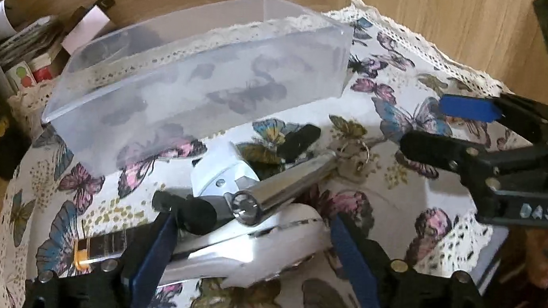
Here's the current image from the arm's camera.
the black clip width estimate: 0.021 m
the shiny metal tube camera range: 0.115 m
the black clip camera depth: 0.196 m
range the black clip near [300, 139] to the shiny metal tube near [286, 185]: 0.088 m
